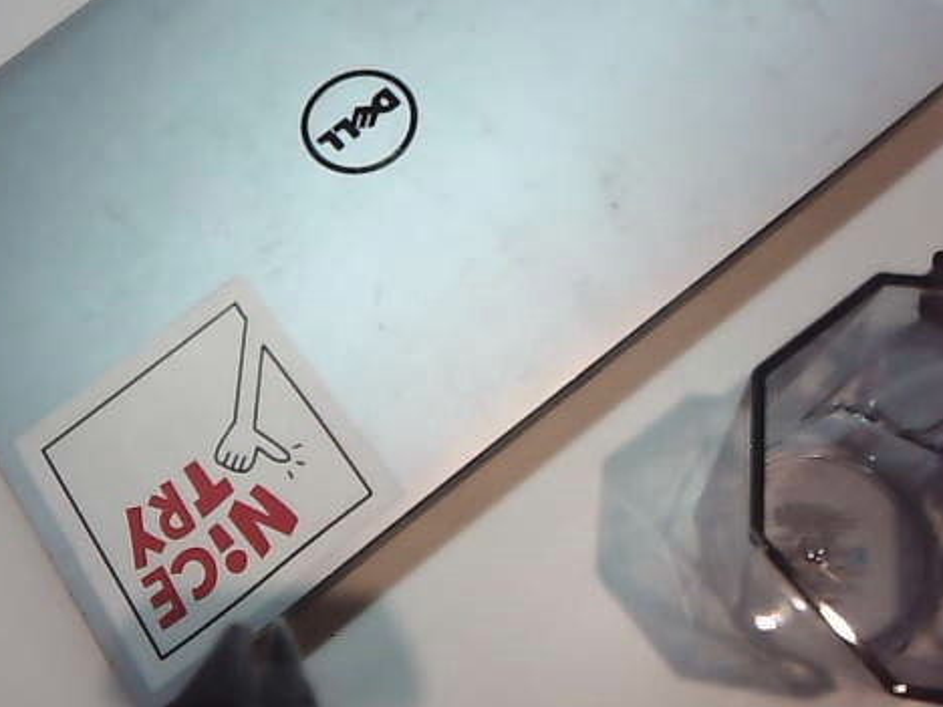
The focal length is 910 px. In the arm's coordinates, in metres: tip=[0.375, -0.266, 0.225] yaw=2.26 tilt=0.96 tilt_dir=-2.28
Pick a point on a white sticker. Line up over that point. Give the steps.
White sticker: pixel (214, 490)
Where the gripper would land: (463, 697)
Offset right in the image: about -0.070 m
Offset up in the image: about 0.055 m
Image right, in the arm's axes = (cos(yaw), sin(yaw)) = (cos(2.26), sin(2.26)) = (-0.636, 0.772)
Image up, in the arm's axes = (-sin(yaw), cos(yaw)) = (-0.772, -0.636)
Move = offset right * image right + offset up * image up = -0.070 * (-0.636, 0.772) + 0.055 * (-0.772, -0.636) = (0.002, -0.089) m
Goal = tip + move = (0.375, -0.266) + (0.002, -0.089) = (0.377, -0.355) m
Distance to move = sqrt(0.002^2 + (-0.089)^2) = 0.089 m
Lined up before the move (within 0.02 m)? 0.089 >= 0.02, so no
